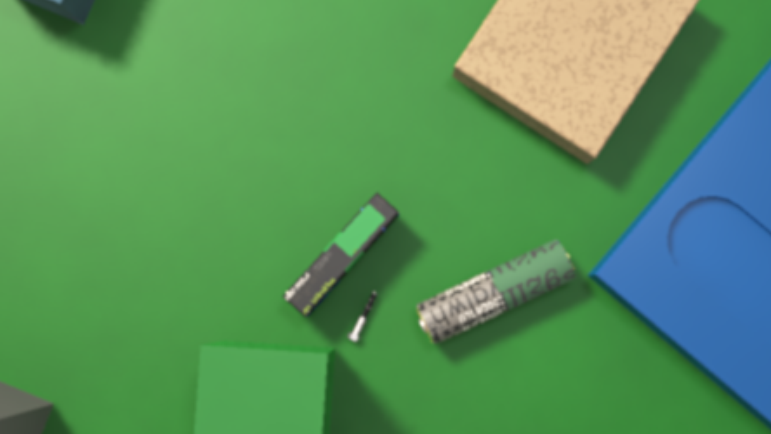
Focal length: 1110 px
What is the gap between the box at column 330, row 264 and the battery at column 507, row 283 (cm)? 3.1
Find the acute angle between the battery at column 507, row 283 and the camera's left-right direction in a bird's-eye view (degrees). 25
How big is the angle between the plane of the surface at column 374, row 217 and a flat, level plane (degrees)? 0
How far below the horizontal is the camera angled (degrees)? 85
